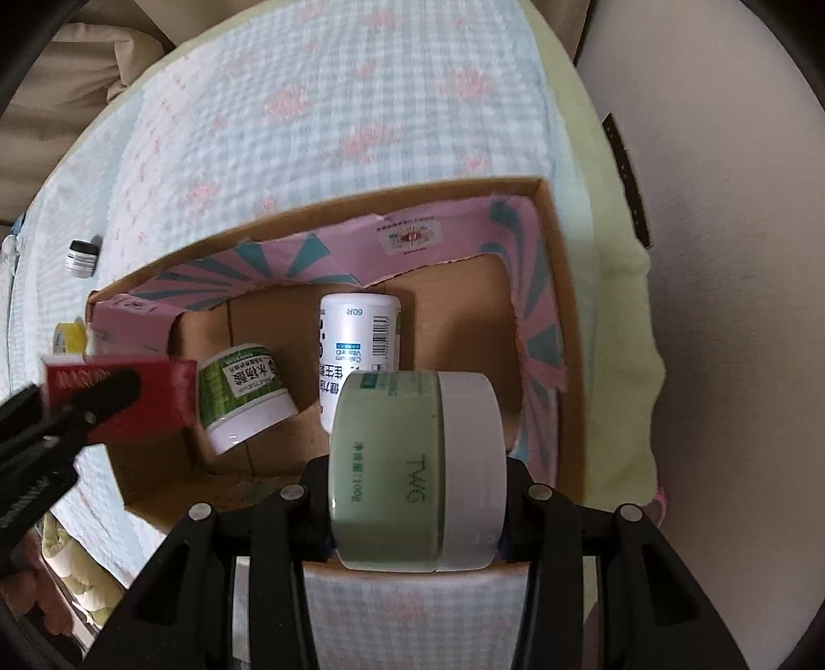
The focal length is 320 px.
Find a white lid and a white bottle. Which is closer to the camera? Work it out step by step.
White lid: at (472, 471), depth ≈ 7.6 cm
White bottle: at (358, 350), depth ≈ 16.4 cm
Compare the depths: 7.6 < 16.4
Answer: white lid
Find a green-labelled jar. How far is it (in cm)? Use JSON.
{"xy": [243, 396], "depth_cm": 17.1}
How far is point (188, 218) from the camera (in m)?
0.228
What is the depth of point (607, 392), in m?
0.202
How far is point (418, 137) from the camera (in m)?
0.195
